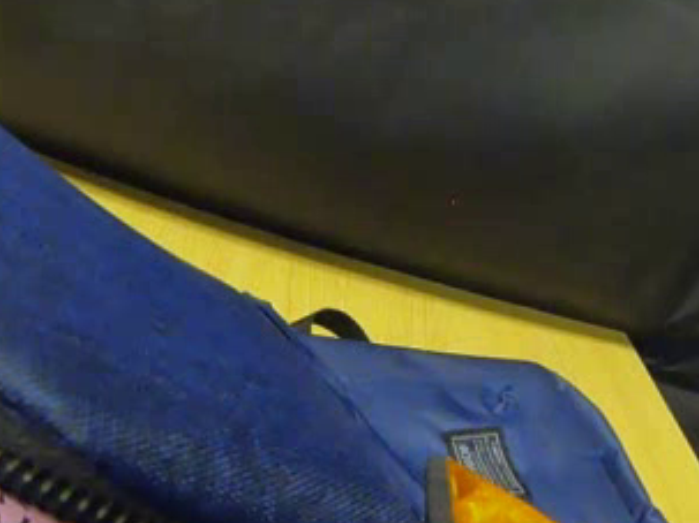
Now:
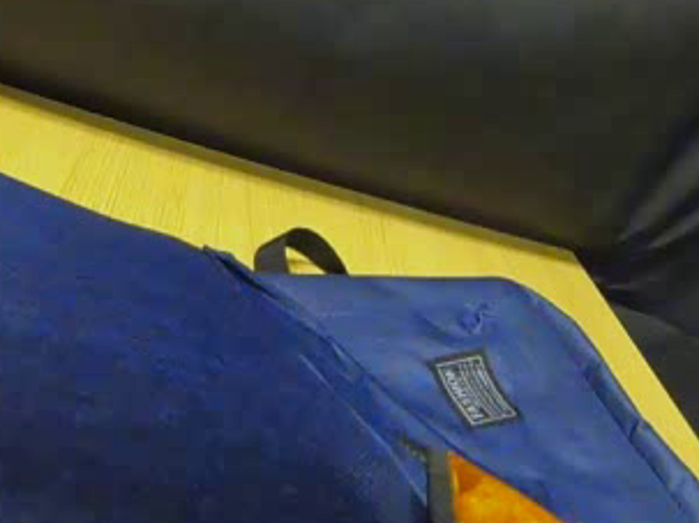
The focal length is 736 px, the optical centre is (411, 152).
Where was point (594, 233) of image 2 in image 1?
[646, 314]
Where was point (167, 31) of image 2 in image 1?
[208, 113]
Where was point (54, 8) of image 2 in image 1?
[100, 89]
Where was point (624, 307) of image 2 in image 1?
[675, 388]
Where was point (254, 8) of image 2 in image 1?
[292, 91]
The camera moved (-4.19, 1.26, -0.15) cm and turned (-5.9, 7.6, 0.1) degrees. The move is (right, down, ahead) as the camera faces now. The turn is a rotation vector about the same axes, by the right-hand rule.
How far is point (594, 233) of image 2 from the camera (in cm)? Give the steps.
Match in image 1: (646, 314)
Lens distortion: too large to triangulate
Depth by eye ≈ 66.6 cm
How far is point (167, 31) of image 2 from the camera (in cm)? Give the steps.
Match in image 1: (208, 113)
Lens distortion: too large to triangulate
Depth by eye ≈ 48.2 cm
